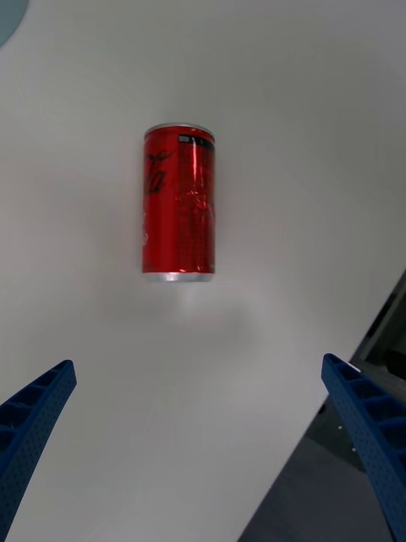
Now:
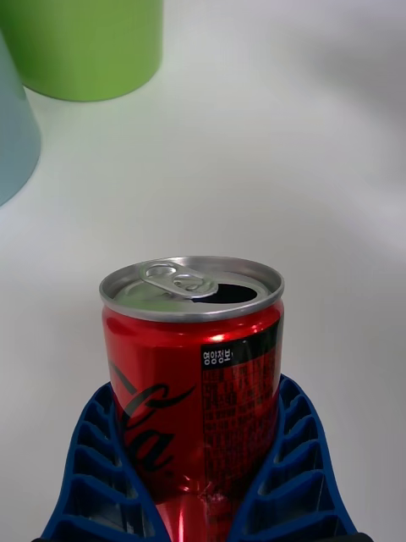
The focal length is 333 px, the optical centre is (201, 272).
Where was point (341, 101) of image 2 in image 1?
out of view
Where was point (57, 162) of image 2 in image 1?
out of view
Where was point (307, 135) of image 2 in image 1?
out of view
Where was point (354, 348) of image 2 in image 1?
[327, 157]
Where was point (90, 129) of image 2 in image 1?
out of view
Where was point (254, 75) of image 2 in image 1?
out of view
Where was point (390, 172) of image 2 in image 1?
out of view
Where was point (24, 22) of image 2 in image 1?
out of view
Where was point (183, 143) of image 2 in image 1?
out of view
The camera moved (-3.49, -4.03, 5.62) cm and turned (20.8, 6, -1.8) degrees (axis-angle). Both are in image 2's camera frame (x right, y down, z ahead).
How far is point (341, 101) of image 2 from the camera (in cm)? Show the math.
Match in image 1: out of view, so can't triangulate
Depth by eye ≈ 33.3 cm
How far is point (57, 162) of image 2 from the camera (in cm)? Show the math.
Match in image 1: out of view, so can't triangulate
Depth by eye ≈ 26.2 cm
